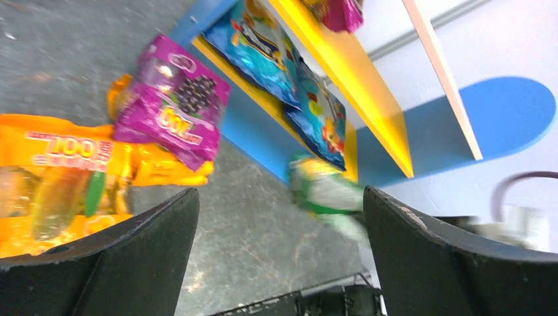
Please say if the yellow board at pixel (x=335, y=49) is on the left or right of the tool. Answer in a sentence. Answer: Relative to my fingers, the yellow board at pixel (x=335, y=49) is on my right.
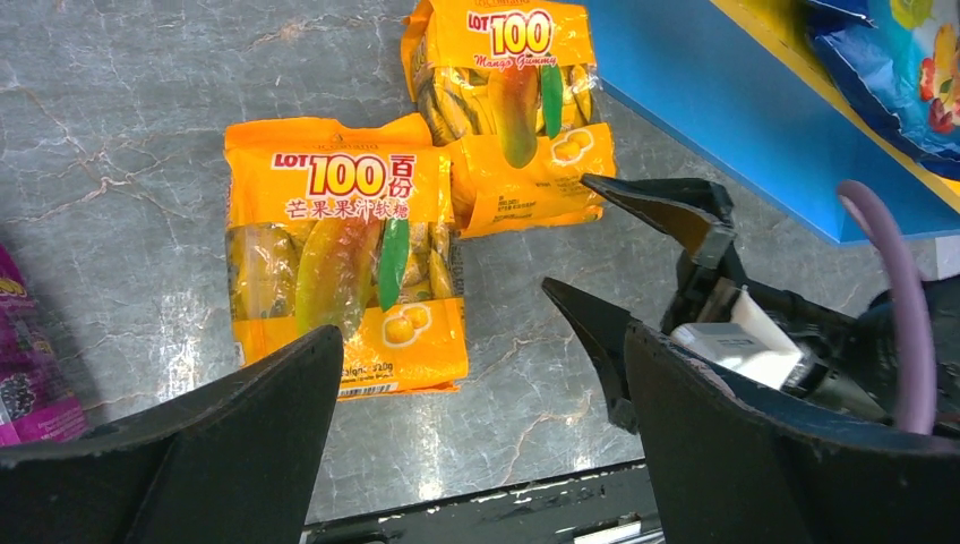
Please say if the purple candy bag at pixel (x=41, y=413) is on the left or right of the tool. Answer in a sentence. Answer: Relative to my fingers, the purple candy bag is on my left.
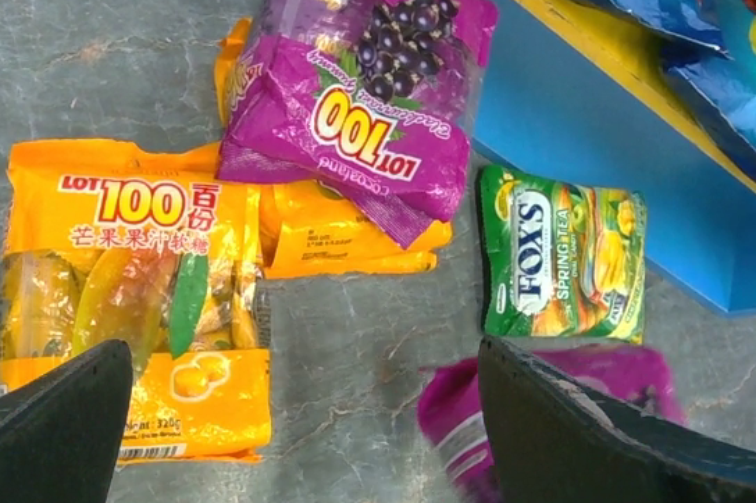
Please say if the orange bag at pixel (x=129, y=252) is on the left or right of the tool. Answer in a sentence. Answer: Relative to my fingers, the orange bag at pixel (x=129, y=252) is on my left.
